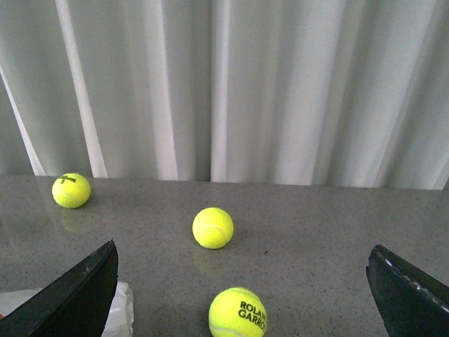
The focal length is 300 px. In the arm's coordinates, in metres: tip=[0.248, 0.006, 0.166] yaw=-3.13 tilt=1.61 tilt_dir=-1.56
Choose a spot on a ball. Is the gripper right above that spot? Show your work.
Ball: pixel (238, 319)
Spot straight below the gripper: below the image
Offset right in the image ~ 0.014 m
Offset up in the image ~ 0.144 m
Image right, in the arm's axes = (cos(yaw), sin(yaw)) = (cos(-3.13), sin(-3.13)) = (-1.000, -0.012)
Image up, in the arm's axes = (-sin(yaw), cos(yaw)) = (0.012, -1.000)
Move = offset right * image right + offset up * image up = 0.014 * (-1.000, -0.012) + 0.144 * (0.012, -1.000) = (-0.012, -0.144) m
Goal = tip + move = (0.248, 0.006) + (-0.012, -0.144) = (0.236, -0.138) m
Length of the move = sqrt((-0.012)**2 + (-0.144)**2) = 0.144 m
Lined up (within 0.02 m)? 0.144 >= 0.02, so no
